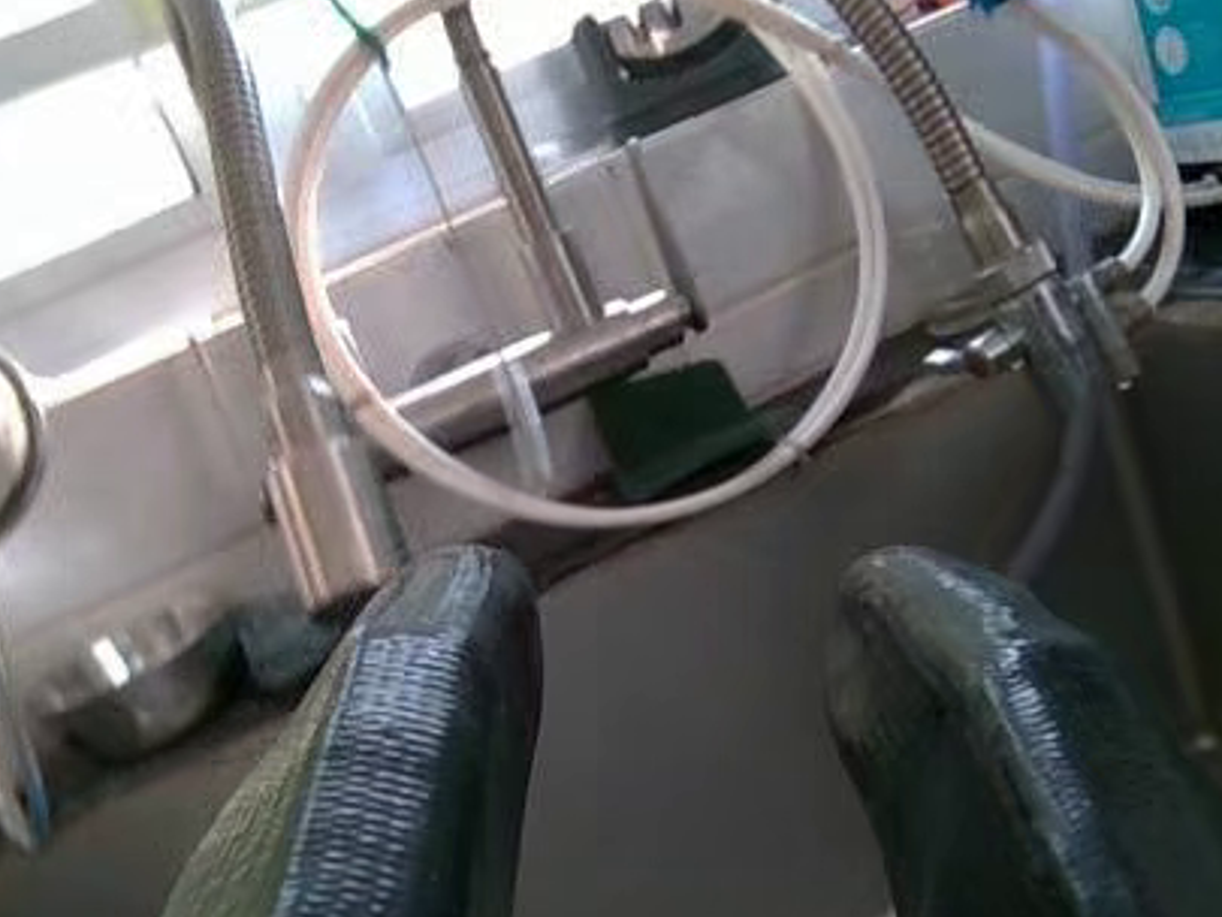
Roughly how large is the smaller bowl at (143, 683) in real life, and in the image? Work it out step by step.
Real size ≈ 7.8 cm
Edges: (45, 726), (236, 644)
Apparent size = √((236 - 45)² + (726 - 644)²) = 208 px
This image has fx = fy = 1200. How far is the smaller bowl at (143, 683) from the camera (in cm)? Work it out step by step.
Depth = focal length × real size / apparent size = 1200 × 7.8 / 208 = 45.0 cm
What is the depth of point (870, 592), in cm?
9.1
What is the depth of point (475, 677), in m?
0.074
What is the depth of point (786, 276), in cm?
53.6
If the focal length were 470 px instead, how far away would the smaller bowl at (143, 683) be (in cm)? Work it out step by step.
Depth = focal length × real size / apparent size = 470 × 7.8 / 208 = 17.6 cm
